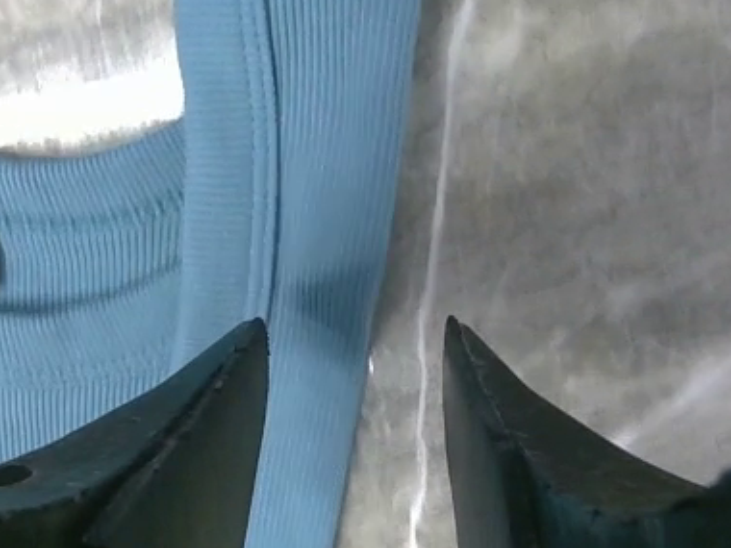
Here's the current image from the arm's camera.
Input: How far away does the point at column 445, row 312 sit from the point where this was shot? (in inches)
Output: 6.6
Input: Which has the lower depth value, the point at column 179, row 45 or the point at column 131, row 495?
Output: point at column 131, row 495
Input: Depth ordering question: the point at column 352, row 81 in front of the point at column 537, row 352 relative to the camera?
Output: yes
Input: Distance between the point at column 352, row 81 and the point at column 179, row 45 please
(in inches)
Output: 1.4
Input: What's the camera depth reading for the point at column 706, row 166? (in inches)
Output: 6.0
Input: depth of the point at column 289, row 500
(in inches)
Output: 7.2
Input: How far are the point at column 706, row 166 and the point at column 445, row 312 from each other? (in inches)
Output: 2.5
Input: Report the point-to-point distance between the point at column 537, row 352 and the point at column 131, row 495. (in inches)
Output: 4.5
